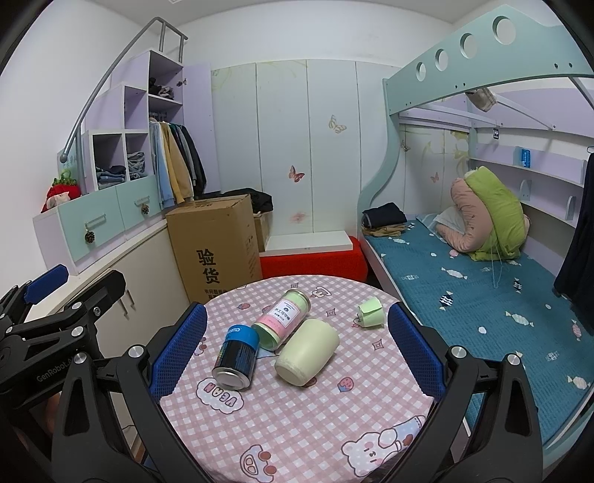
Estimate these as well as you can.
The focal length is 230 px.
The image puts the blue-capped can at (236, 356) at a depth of 0.327 m.
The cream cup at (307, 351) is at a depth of 0.334 m.
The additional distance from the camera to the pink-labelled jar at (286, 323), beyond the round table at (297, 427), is 0.163 m.
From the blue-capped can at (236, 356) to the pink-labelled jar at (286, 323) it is 0.123 m.
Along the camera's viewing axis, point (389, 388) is 0.299 m out.
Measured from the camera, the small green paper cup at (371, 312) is 0.424 m away.
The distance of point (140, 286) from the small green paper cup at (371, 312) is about 1.028 m.
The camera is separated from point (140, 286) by 0.898 m.
